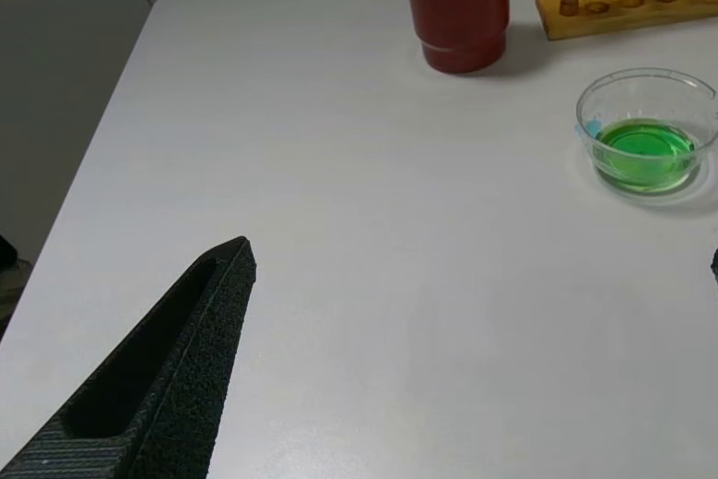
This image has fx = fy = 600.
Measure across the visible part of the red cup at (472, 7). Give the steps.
True size ≈ 7.6 cm
Opposite edges: (412, 10), (508, 6)
Size in the image = √((508 − 412)² + (10 − 6)²) = 96 px
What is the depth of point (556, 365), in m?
0.315
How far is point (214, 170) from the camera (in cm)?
46.1
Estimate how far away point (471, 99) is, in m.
0.472
